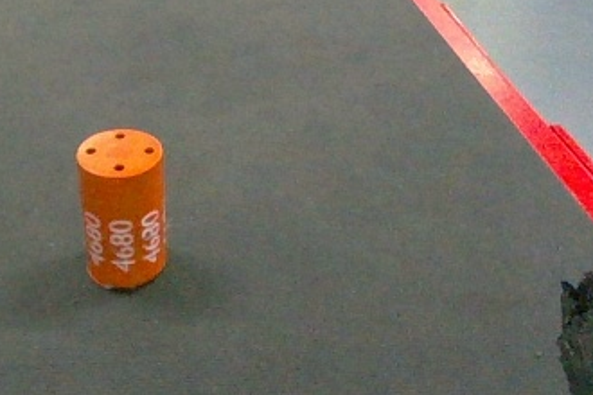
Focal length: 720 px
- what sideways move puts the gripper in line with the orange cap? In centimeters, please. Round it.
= 5 to the left
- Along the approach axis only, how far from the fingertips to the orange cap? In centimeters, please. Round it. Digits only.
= 22
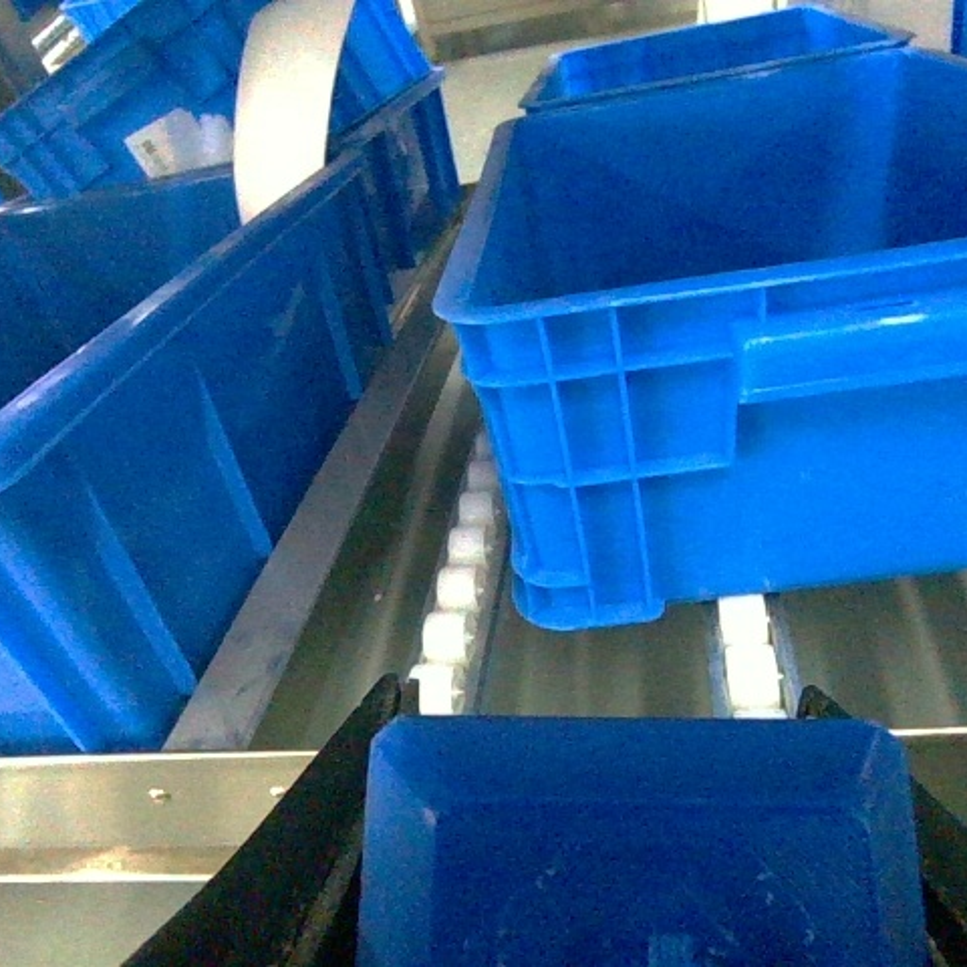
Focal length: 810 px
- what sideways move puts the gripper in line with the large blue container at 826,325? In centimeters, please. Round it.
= 9 to the right
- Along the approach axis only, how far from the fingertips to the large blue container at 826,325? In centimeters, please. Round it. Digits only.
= 20
